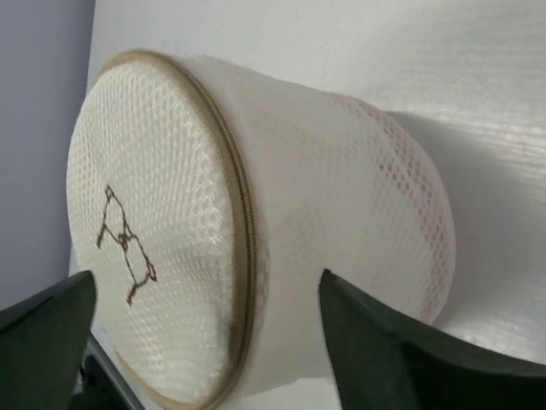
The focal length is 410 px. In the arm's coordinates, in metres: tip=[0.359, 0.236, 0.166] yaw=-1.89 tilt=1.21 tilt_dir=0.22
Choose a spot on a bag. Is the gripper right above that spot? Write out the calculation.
Bag: at (296, 233)
Going straight down, the gripper lands at: (205, 281)
Error right in the image ≈ 0.022 m
Error up in the image ≈ 0.018 m
Image right, in the arm's axes = (cos(yaw), sin(yaw)) = (cos(-1.89), sin(-1.89)) = (-0.314, -0.949)
Image up, in the arm's axes = (-sin(yaw), cos(yaw)) = (0.949, -0.314)
Move = error right * image right + error up * image up = 0.022 * (-0.314, -0.949) + 0.018 * (0.949, -0.314) = (0.010, -0.027) m
Target = tip + move = (0.359, 0.236) + (0.010, -0.027) = (0.369, 0.209) m
Length of the move = sqrt(0.010^2 + (-0.027)^2) = 0.029 m
Lined up (within 0.02 m)? 0.029 >= 0.02, so no
